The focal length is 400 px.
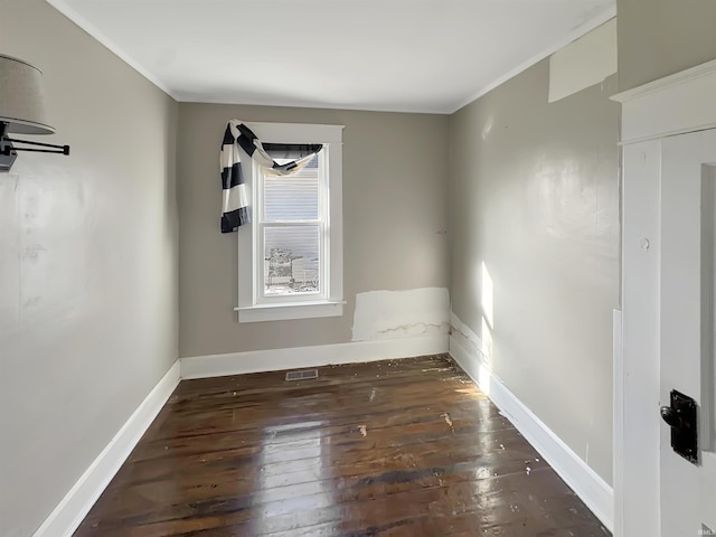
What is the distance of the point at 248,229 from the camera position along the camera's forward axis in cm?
346

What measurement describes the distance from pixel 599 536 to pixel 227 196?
3215mm

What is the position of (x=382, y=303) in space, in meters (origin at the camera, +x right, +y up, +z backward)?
(0.23, -0.34, -3.81)

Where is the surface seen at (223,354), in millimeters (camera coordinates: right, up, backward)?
(-1197, -760, -3525)

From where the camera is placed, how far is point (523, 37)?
7.13ft

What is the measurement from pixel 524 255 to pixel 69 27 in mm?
2744

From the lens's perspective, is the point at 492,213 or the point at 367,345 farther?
the point at 367,345

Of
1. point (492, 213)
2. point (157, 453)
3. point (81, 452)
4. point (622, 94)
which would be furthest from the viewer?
point (492, 213)

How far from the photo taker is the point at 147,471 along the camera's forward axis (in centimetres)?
222

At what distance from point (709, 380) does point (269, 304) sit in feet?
10.3

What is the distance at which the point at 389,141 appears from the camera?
3691 millimetres

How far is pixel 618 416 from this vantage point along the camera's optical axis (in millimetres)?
1170

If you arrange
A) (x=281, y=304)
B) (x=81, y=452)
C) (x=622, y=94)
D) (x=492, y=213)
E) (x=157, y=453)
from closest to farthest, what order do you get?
(x=622, y=94) → (x=81, y=452) → (x=157, y=453) → (x=492, y=213) → (x=281, y=304)

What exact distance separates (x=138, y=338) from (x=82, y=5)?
6.02ft

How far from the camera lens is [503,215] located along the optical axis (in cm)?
285

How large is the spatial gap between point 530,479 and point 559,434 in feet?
1.02

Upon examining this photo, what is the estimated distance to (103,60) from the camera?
7.00 feet

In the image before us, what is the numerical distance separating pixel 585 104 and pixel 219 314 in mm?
3051

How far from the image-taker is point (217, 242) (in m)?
3.44

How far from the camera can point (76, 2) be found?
5.90ft

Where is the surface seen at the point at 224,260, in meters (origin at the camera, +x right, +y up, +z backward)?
(-1.17, 0.07, -3.46)

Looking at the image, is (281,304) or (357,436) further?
(281,304)

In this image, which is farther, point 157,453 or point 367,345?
point 367,345
